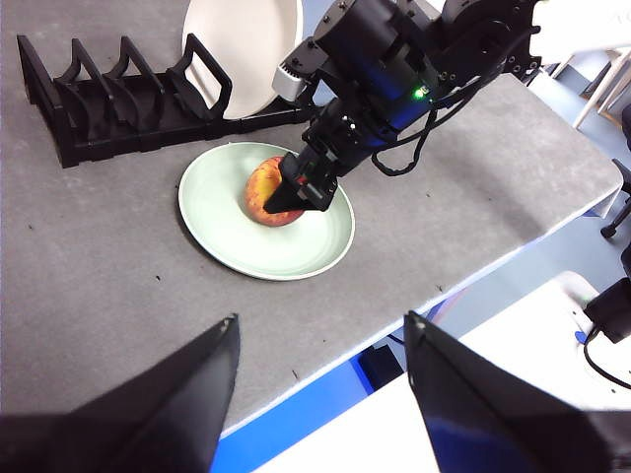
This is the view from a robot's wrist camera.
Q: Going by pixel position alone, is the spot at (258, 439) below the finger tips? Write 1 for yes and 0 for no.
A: 1
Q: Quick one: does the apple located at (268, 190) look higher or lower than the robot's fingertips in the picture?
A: higher
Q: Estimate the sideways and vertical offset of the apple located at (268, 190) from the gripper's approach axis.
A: 56 mm to the left and 44 mm down
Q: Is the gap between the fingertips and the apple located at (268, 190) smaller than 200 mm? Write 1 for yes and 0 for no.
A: 0
